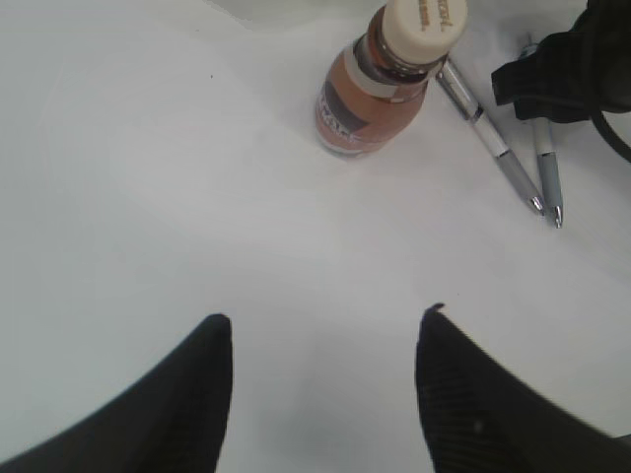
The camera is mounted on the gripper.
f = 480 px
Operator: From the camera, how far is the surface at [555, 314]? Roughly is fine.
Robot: 37 centimeters
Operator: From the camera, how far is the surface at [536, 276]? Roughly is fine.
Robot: 37 centimeters
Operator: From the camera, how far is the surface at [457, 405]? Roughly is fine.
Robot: 9 centimeters
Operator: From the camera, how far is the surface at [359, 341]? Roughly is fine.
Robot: 35 centimeters
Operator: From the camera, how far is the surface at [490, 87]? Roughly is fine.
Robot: 37 centimeters
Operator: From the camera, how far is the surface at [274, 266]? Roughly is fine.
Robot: 34 centimeters
